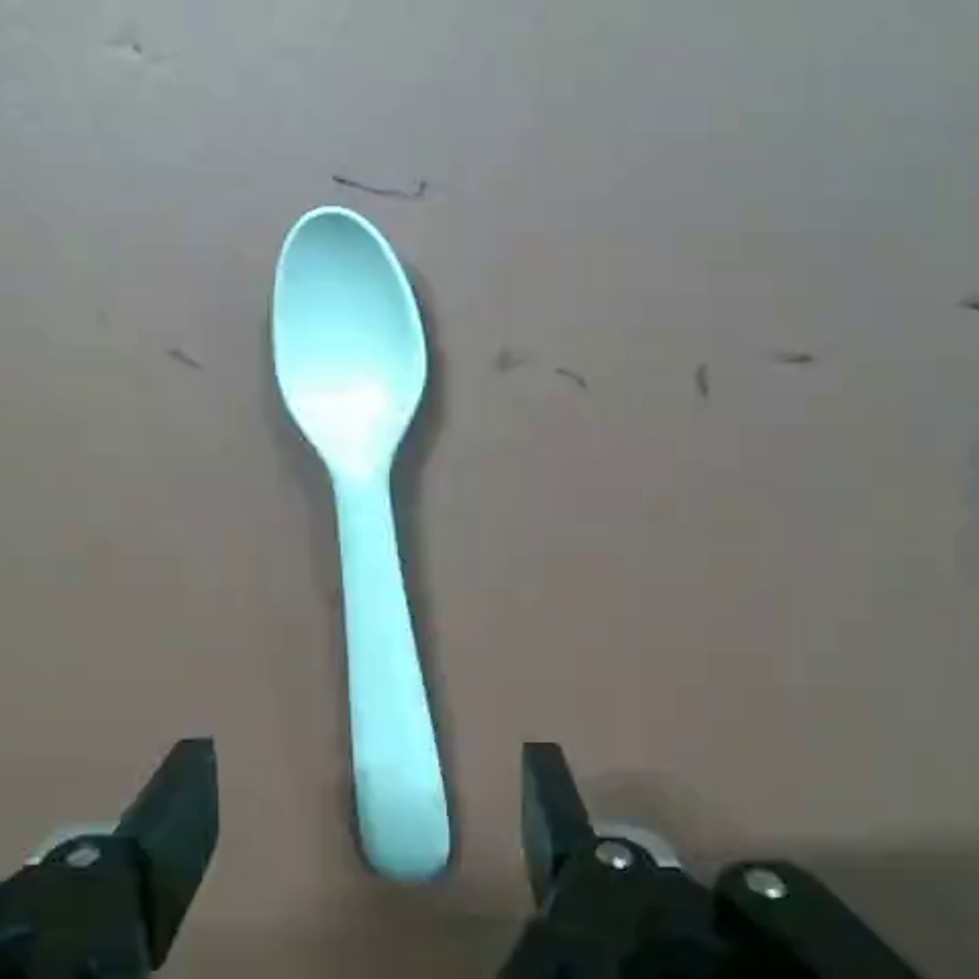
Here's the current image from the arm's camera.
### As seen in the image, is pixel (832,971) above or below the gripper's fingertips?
In the image, pixel (832,971) is below the gripper's fingertips.

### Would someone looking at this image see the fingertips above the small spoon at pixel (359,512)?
No.

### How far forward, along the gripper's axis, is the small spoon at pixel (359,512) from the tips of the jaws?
0.8 inches in the pointing direction.

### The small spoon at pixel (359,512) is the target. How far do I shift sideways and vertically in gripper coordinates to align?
It's 0.1 inches to the left and 1.9 inches up in the gripper's frame.

